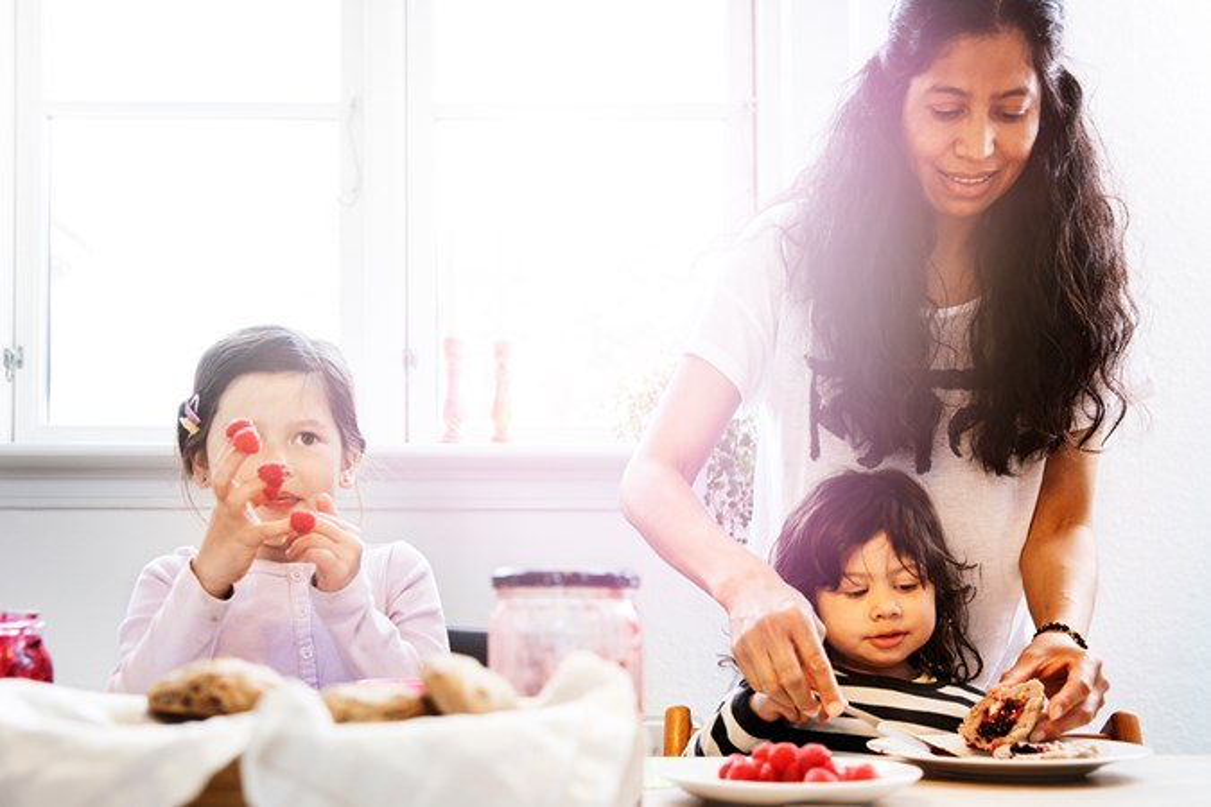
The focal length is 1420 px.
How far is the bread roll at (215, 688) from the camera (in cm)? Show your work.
Edge pixels: (146, 700), (284, 678)
True size across the line of sight ≈ 6.7 cm
Size in pixels = √((284 - 146)² + (700 - 678)²) = 140 px
Distance = focal length × true size / size in pixels = 1420 × 6.7 / 140 = 68.0 cm
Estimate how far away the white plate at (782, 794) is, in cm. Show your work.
Edge pixels: (659, 778), (921, 776)
True size across the line of sight ≈ 17.1 cm
Size in pixels = √((921 - 659)² + (778 - 776)²) = 262 px
Distance = focal length × true size / size in pixels = 1420 × 17.1 / 262 = 92.7 cm
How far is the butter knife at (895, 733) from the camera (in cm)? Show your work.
Edge pixels: (845, 714), (968, 749)
True size across the line of sight ≈ 11.7 cm
Size in pixels = √((968 - 845)² + (749 - 714)²) = 128 px
Distance = focal length × true size / size in pixels = 1420 × 11.7 / 128 = 129.8 cm
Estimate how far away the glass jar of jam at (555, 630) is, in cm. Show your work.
Edge pixels: (487, 638), (642, 638)
True size across the line of sight ≈ 7.8 cm
Size in pixels = 642 - 487 = 155 px
Distance = focal length × true size / size in pixels = 1420 × 7.8 / 155 = 71.5 cm
